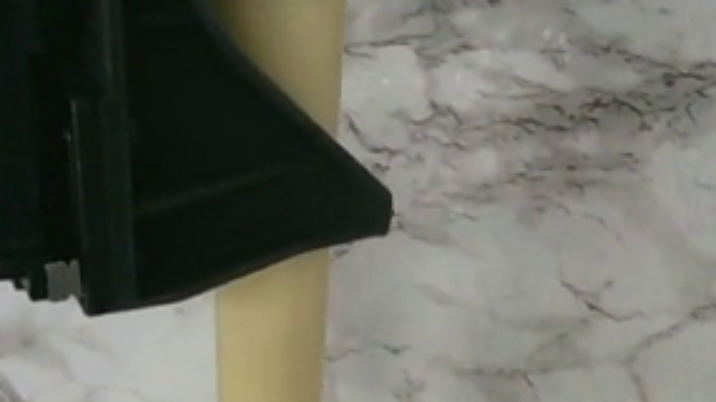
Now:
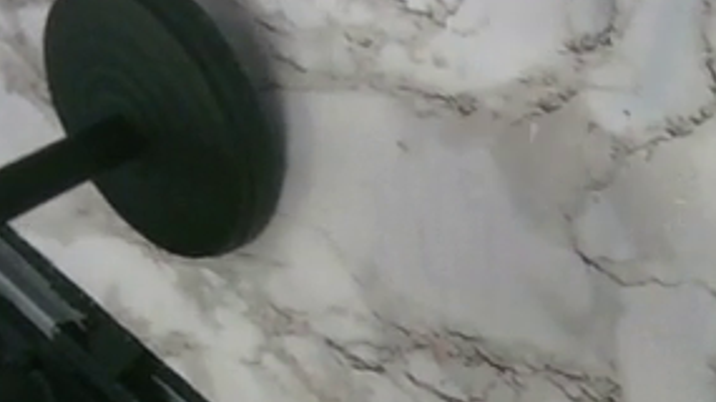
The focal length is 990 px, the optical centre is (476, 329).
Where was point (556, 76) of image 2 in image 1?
hidden
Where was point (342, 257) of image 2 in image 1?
out of view
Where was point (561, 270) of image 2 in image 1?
hidden
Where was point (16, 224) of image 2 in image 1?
out of view
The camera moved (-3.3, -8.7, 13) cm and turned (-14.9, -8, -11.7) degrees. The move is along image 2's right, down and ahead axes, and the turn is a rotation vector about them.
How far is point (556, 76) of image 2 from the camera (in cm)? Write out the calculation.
Match in image 1: hidden, so can't triangulate
Estimated depth ≈ 27.2 cm
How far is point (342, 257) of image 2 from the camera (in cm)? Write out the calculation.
Match in image 1: out of view, so can't triangulate
Estimated depth ≈ 34.6 cm
